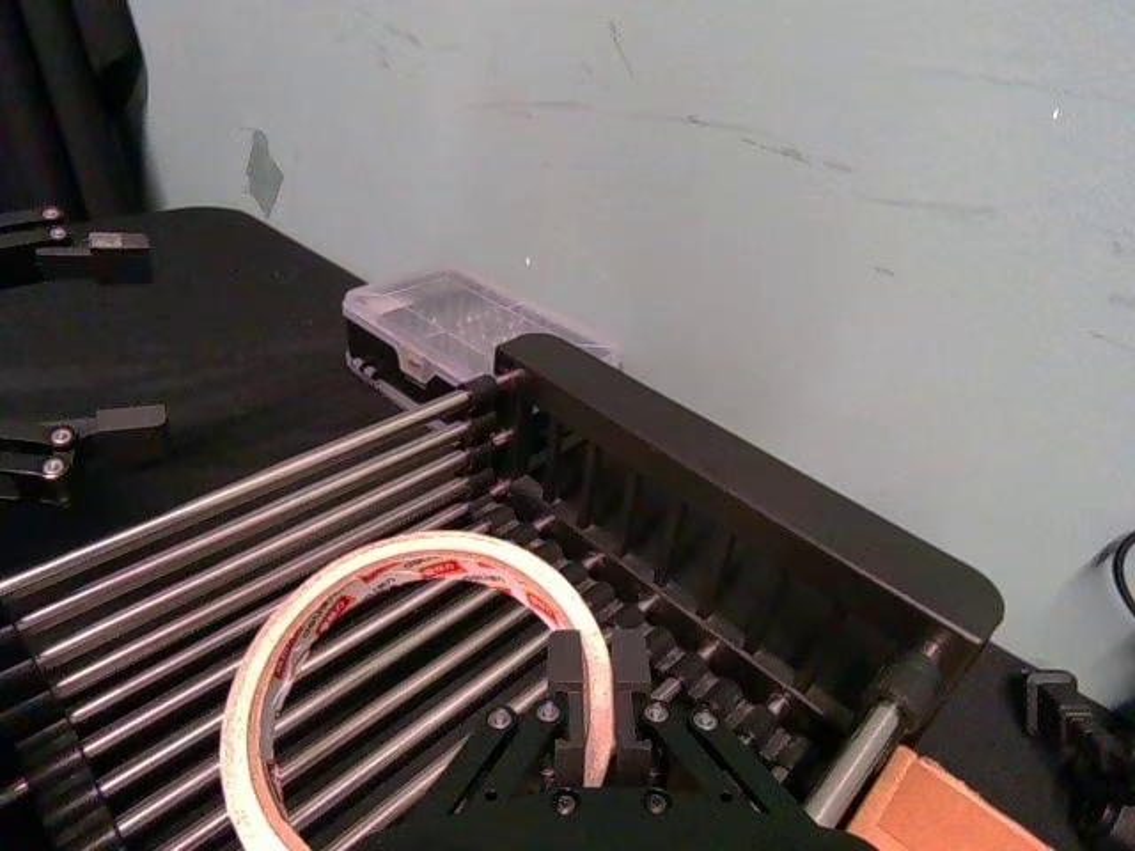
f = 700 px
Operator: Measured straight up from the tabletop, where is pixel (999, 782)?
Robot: Its height is 0 millimetres.
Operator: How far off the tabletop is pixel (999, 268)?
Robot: Its height is 155 millimetres.
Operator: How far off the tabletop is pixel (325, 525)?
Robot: It's 43 millimetres up.
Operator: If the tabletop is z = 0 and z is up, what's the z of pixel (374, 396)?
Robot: It's 0 millimetres up.
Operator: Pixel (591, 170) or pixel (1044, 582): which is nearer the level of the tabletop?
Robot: Pixel (1044, 582) is lower.
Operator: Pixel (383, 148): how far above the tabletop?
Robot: It's 110 millimetres up.
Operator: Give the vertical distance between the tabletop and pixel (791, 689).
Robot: Its height is 22 millimetres.
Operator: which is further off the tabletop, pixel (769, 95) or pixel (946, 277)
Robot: Pixel (769, 95) is higher.
